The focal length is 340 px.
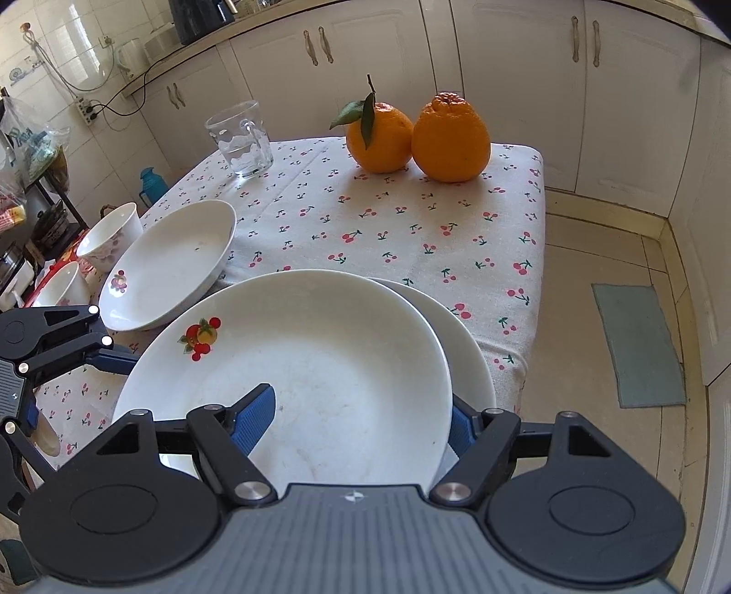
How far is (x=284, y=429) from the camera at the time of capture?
0.158 metres

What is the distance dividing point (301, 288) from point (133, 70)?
6.510ft

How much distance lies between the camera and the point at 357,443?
0.143m

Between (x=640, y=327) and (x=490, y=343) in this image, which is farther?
(x=640, y=327)

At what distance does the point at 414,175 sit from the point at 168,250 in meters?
0.299

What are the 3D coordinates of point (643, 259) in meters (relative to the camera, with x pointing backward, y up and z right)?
(-0.806, 0.176, 0.949)

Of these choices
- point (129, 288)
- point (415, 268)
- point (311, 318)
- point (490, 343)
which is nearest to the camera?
point (311, 318)

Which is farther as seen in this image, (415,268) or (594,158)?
(594,158)

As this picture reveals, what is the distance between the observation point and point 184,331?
17.8 centimetres

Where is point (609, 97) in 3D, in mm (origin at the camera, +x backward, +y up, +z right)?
(-607, 610, 722)

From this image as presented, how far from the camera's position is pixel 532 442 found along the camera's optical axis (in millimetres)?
82

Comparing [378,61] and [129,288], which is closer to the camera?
[129,288]

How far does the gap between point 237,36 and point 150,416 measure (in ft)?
4.628

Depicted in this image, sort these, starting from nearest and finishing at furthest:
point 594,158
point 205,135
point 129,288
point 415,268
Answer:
point 415,268
point 129,288
point 594,158
point 205,135

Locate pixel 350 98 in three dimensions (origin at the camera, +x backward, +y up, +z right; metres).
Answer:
(-1.021, 0.751, -0.014)

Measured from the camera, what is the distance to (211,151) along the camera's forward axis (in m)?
1.503

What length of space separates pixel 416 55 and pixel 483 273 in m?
0.939

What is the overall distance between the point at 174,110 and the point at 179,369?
1771 mm

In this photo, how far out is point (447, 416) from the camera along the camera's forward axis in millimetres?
108

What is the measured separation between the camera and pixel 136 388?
15.0 cm

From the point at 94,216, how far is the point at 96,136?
17.41 inches

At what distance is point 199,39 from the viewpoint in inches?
37.09

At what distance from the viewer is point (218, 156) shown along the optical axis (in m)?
0.548
